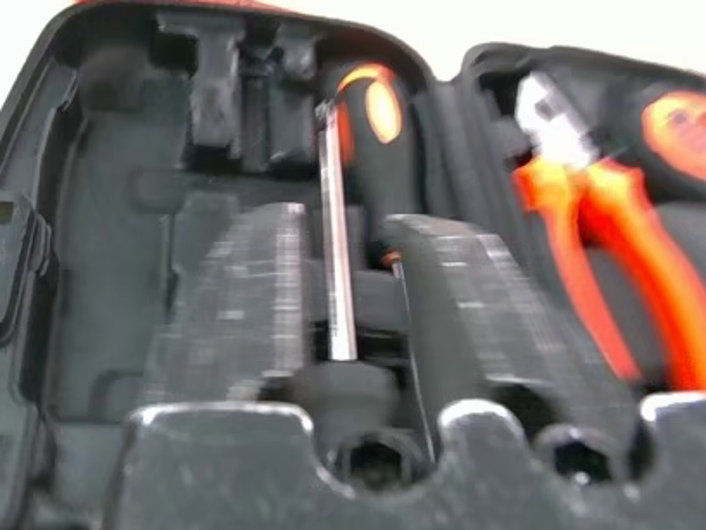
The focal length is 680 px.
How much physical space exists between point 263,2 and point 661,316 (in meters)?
0.212

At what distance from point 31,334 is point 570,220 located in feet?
0.550

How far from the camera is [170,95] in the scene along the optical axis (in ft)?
0.796

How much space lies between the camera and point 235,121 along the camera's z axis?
9.01 inches

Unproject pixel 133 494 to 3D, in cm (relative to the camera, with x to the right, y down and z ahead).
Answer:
(-1.7, 1.8, 5.3)

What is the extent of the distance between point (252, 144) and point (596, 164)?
0.403 feet

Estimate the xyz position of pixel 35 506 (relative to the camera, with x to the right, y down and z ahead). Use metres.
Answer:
(-0.067, 0.051, 0.142)

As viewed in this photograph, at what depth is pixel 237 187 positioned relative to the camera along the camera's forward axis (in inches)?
8.79

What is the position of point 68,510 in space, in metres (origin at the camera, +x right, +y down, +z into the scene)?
(-0.061, 0.052, 0.144)

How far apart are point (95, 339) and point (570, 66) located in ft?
0.721

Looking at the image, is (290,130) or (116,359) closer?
(116,359)

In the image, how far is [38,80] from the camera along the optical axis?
0.206m

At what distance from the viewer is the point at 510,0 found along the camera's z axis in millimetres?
359

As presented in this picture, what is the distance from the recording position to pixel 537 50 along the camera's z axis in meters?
0.285

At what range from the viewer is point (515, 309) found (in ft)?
0.267

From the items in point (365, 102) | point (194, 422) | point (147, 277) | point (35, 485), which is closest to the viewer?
point (194, 422)

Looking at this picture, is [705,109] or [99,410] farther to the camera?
[705,109]

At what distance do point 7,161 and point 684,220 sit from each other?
0.219 m

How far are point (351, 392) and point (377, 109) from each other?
0.411 feet

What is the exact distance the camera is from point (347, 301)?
183 mm

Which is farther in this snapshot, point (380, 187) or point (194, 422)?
point (380, 187)

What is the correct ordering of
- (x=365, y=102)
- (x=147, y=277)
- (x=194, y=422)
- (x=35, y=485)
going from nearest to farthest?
(x=194, y=422), (x=35, y=485), (x=147, y=277), (x=365, y=102)

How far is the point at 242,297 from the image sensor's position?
79 mm
